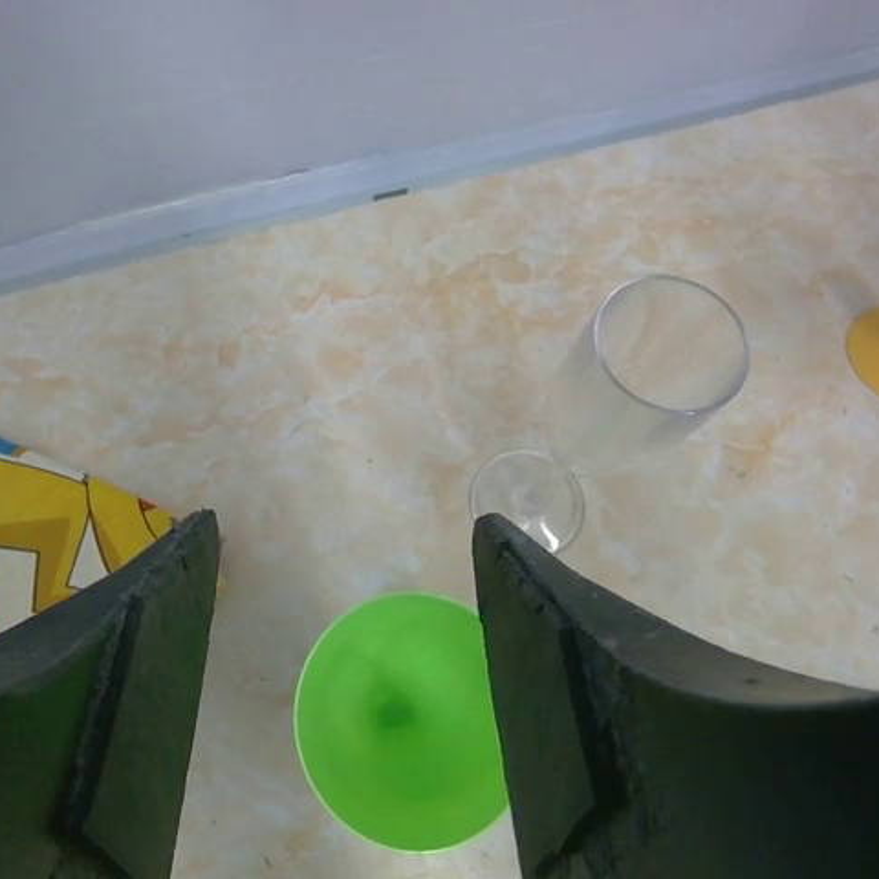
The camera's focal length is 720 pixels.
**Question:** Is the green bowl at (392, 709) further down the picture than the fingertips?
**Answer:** Yes.

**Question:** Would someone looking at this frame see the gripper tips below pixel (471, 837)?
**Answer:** No.

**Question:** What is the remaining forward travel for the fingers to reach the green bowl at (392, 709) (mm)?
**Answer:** Looks like 16 millimeters.

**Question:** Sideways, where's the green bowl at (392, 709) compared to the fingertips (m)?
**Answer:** 0.018 meters right, approximately.

